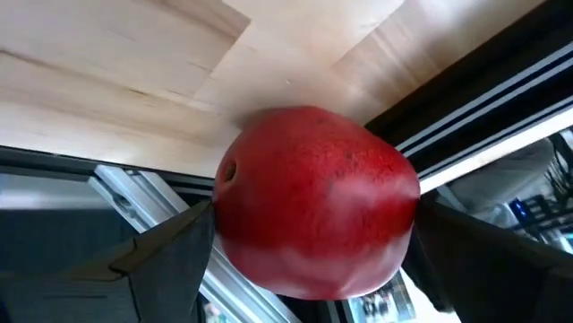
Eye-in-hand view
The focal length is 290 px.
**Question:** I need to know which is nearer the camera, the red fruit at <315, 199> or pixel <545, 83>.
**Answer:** the red fruit at <315, 199>

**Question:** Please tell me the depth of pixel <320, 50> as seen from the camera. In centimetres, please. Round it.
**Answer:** 10 cm

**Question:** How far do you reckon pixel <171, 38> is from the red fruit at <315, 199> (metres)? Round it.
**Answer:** 0.06 m

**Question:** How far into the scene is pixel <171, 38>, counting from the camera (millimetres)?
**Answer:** 83 mm

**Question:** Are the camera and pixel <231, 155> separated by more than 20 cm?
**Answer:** nope

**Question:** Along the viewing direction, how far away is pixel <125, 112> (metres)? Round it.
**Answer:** 0.11 m

